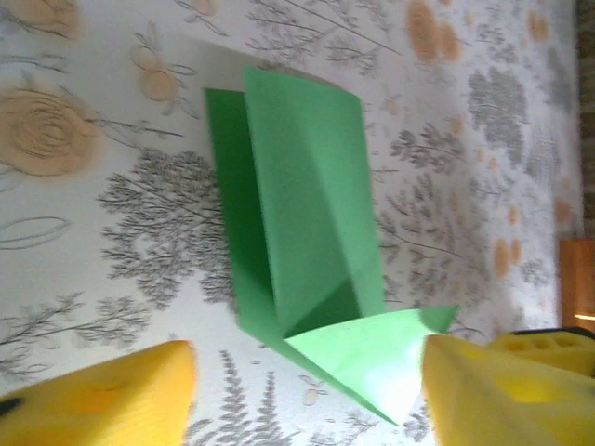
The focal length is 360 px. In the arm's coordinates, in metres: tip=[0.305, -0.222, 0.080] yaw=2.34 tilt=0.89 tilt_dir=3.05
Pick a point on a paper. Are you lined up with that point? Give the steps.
Paper: at (288, 137)
Spot straight below the gripper: (195, 323)
Error right in the image ≈ 0.033 m
Error up in the image ≈ 0.076 m
Image right, in the arm's axes = (cos(yaw), sin(yaw)) = (cos(2.34), sin(2.34)) = (-0.696, 0.718)
Image up, in the arm's axes = (-sin(yaw), cos(yaw)) = (-0.718, -0.696)
Move = error right · image right + error up · image up = 0.033 · (-0.696, 0.718) + 0.076 · (-0.718, -0.696) = (-0.078, -0.029) m
Target = tip + move = (0.305, -0.222) + (-0.078, -0.029) = (0.227, -0.251) m
Distance to move = √((-0.078)² + (-0.029)²) = 0.083 m
Lined up (within 0.02 m)? 0.083 ≥ 0.02, so no
